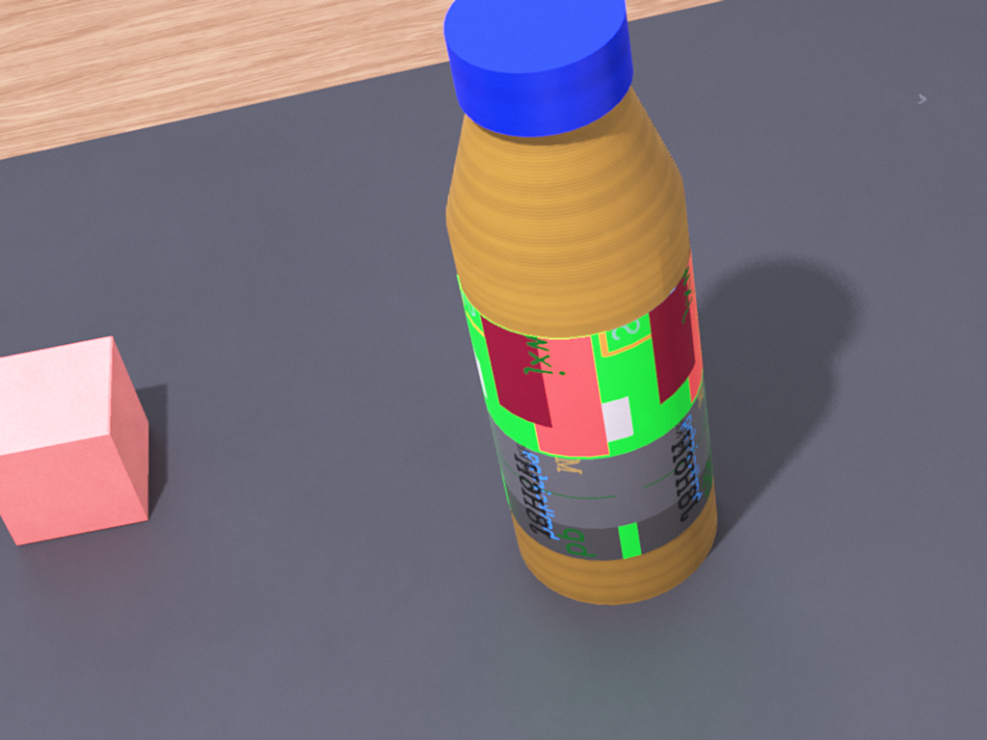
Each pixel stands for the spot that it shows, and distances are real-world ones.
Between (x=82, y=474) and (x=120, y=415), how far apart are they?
15mm

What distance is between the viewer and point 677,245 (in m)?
0.332

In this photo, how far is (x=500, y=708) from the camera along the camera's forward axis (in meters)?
0.375

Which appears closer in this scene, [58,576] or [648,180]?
[648,180]

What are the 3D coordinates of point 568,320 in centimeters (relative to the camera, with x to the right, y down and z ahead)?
(1.3, -0.9, 32.8)

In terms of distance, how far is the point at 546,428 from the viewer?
35.1cm

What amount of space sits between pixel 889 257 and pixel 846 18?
95mm

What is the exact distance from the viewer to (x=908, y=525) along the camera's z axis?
39.1cm

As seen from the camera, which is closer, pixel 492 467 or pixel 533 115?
pixel 533 115

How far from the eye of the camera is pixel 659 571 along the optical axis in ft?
1.256

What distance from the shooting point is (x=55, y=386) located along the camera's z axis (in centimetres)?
41.3

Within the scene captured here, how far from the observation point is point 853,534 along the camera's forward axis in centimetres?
39.1

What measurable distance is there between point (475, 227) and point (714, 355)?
121mm

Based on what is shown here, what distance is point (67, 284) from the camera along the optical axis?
0.483 metres

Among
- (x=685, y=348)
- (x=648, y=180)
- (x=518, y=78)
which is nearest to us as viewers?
(x=518, y=78)

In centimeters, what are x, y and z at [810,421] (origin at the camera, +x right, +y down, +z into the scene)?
(6.9, 1.1, 41.4)

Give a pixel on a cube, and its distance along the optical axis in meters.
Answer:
(70,442), 0.402 meters

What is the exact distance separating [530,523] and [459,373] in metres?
0.069
